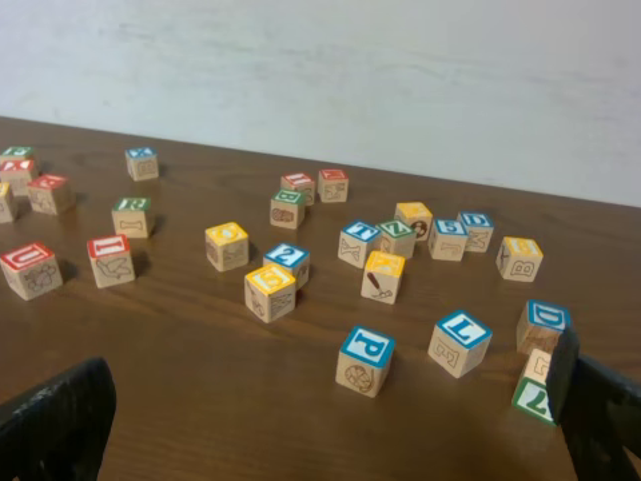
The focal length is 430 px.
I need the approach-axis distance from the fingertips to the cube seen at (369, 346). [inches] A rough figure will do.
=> 6 inches
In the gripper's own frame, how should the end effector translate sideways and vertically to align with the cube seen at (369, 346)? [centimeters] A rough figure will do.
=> 3 centimeters right, then 11 centimeters down
